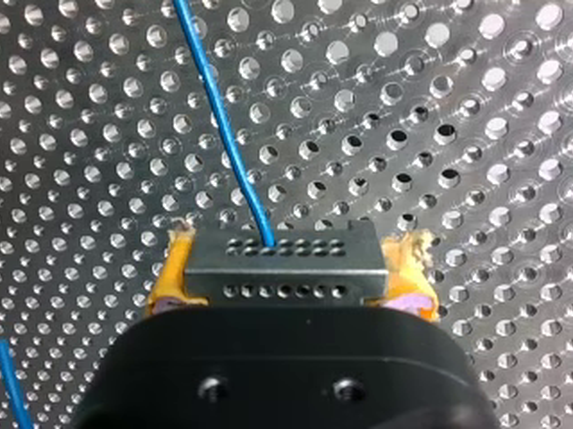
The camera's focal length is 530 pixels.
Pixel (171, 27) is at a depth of 24 cm.
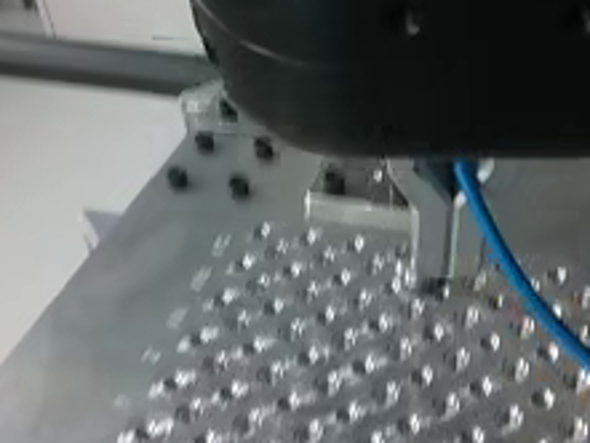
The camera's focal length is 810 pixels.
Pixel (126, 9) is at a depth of 184 cm.
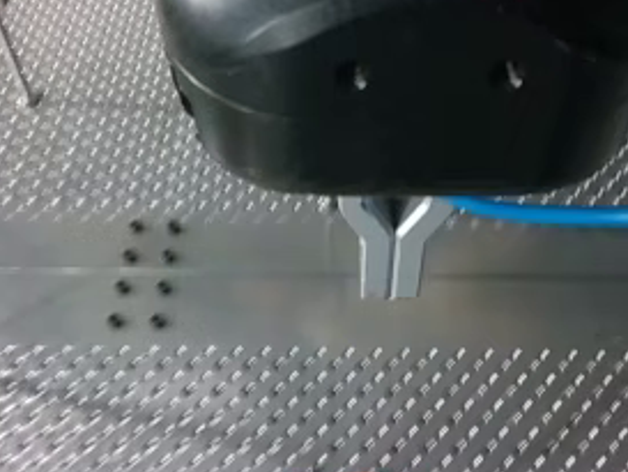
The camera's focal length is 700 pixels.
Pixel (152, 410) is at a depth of 47 cm.
